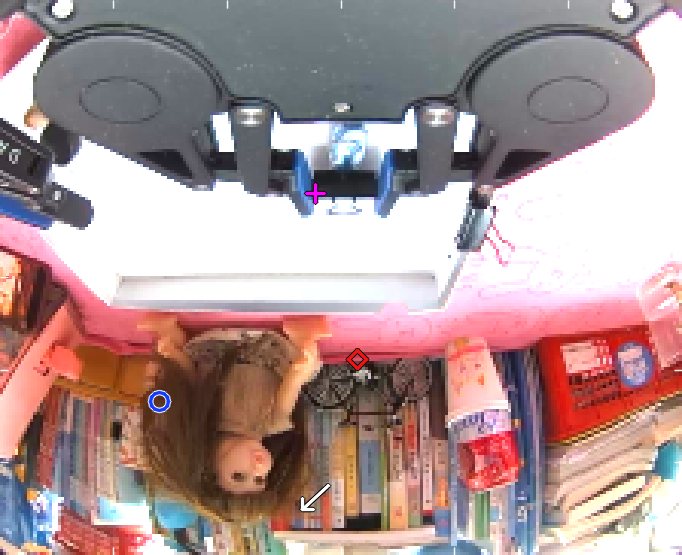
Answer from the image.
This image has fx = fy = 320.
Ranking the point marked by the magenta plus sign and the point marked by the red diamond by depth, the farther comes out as the point marked by the red diamond.
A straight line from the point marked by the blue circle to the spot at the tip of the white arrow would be 22.7 centimetres long.
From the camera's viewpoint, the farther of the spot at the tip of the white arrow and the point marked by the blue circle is the spot at the tip of the white arrow.
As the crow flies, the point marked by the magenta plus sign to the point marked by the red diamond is 29.6 centimetres.
